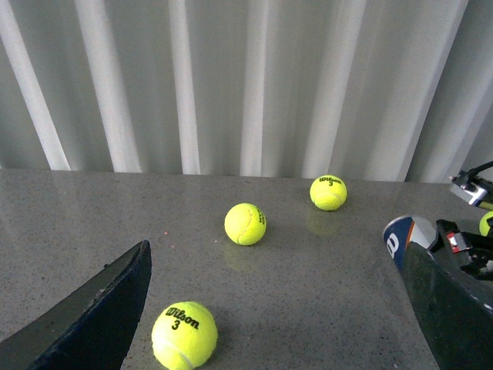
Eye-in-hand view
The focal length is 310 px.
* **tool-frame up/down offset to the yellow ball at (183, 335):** down by 20.6 cm
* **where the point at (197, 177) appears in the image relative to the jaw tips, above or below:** above
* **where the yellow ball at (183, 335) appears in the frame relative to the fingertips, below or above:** below
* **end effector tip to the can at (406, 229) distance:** 40.4 cm
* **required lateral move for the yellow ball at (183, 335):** left
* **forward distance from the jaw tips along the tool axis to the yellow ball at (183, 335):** 11.2 cm
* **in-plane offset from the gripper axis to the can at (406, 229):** right by 22.1 cm, down by 19.9 cm
